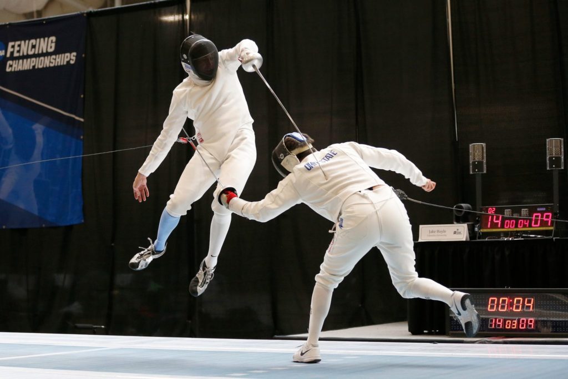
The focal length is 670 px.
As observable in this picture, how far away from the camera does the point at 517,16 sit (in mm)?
6055

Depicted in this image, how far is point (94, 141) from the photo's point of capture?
7.58m

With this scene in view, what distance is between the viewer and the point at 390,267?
10.9 feet

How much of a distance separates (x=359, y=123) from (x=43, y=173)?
3707 millimetres

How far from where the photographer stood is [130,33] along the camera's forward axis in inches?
297

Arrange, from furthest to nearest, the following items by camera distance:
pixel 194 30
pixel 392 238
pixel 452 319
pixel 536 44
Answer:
1. pixel 194 30
2. pixel 536 44
3. pixel 452 319
4. pixel 392 238

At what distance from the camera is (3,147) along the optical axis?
25.8 ft

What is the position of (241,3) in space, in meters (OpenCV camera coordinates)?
(-0.44, -1.95, 7.02)

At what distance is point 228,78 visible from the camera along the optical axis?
401 centimetres

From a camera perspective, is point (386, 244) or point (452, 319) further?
point (452, 319)

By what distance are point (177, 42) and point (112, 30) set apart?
2.83 ft

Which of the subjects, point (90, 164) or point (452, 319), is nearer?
point (452, 319)

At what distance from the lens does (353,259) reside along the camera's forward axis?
329cm

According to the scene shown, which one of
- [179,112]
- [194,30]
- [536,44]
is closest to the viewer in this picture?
[179,112]

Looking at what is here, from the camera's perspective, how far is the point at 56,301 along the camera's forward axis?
7.66 metres

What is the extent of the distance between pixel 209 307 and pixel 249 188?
133 cm

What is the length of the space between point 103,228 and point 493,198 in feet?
13.7

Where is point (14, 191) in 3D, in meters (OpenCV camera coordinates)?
(-3.15, 0.02, 7.83)

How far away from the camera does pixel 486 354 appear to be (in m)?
3.52

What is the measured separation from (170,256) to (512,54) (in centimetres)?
397

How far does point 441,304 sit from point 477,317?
2.06m

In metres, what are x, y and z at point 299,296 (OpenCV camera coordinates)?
(0.15, 1.05, 6.62)

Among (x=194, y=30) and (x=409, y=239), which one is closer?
(x=409, y=239)
